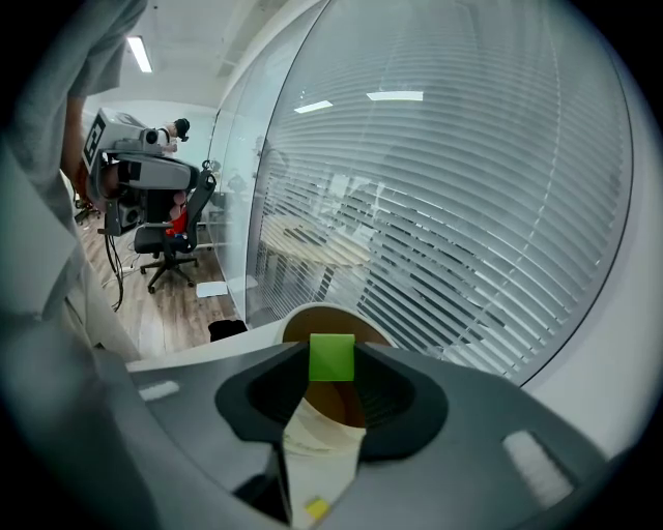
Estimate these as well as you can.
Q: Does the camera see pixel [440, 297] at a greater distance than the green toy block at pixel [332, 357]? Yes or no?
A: yes
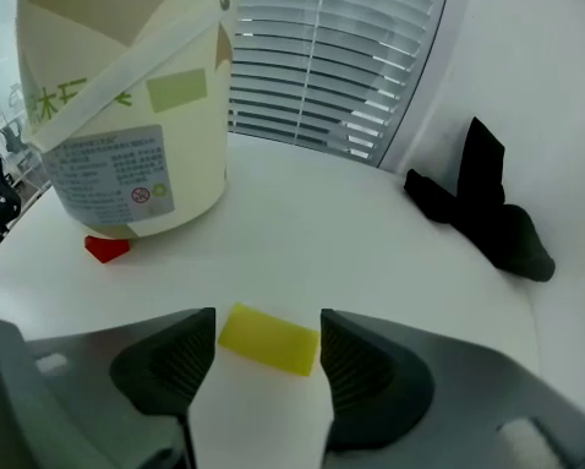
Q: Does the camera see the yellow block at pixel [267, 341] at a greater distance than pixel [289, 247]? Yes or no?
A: no
